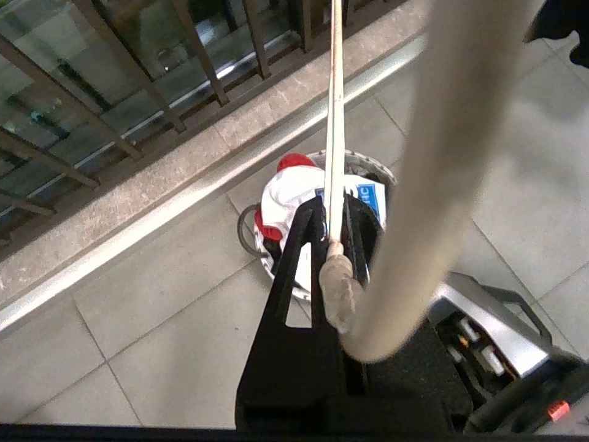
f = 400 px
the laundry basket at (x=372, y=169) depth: 99 centimeters
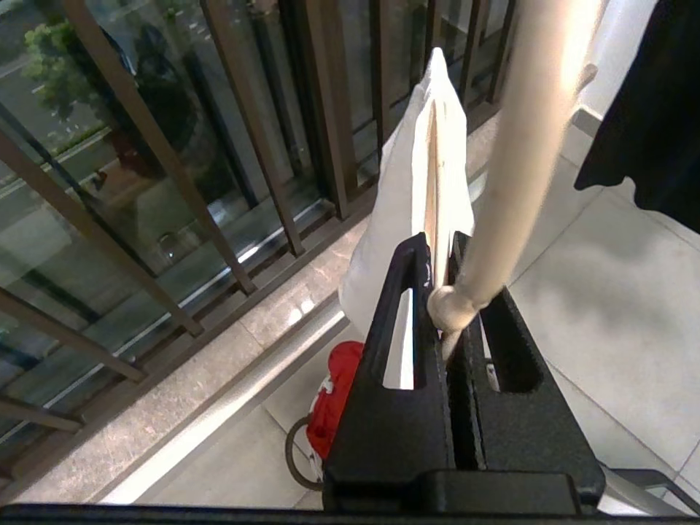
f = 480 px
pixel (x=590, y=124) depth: 149 centimeters
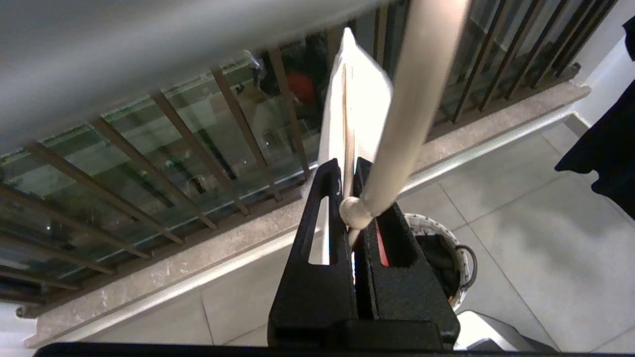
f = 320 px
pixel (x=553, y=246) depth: 136 centimeters
